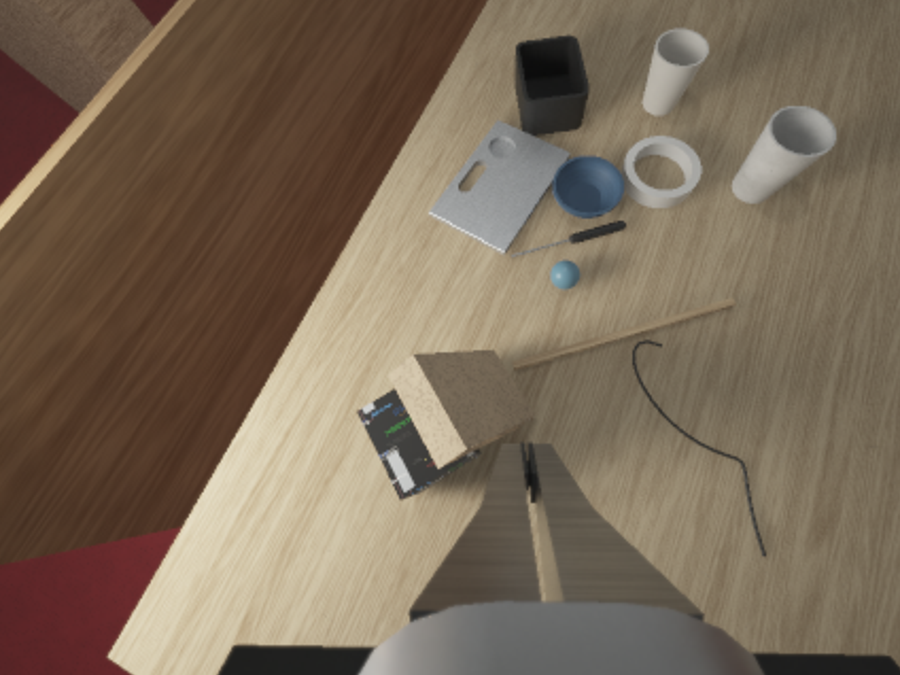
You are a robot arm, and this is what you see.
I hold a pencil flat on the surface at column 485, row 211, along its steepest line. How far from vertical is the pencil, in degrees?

90

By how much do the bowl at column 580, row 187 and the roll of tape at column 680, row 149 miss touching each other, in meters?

0.010

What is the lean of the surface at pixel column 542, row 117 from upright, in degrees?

0

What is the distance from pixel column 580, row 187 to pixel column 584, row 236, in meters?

0.083

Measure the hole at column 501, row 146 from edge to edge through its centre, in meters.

0.038

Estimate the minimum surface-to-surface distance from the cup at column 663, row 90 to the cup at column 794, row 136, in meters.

0.116

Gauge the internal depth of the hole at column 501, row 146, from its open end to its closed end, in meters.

0.009

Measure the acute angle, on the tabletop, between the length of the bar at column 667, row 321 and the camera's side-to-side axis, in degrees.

14

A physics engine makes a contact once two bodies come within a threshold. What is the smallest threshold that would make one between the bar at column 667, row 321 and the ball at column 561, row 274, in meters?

0.068

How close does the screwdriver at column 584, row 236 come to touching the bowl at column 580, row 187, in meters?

0.012

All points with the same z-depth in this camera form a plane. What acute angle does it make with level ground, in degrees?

18

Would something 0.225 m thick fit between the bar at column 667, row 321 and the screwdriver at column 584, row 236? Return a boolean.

False

